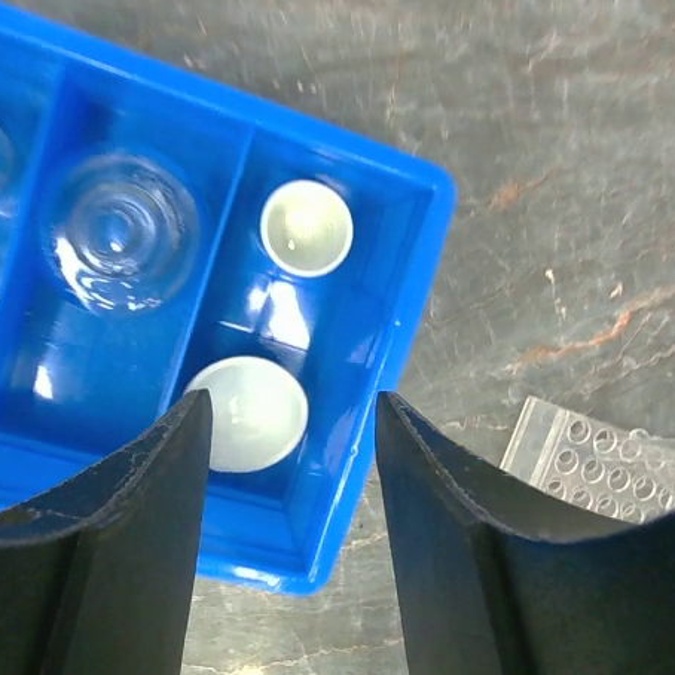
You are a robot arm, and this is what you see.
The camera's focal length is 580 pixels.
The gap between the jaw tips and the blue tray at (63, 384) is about 8 inches.
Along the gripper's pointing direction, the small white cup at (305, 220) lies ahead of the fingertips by 6 inches.
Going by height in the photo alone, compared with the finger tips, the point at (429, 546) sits lower.
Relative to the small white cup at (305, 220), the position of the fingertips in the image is lower.
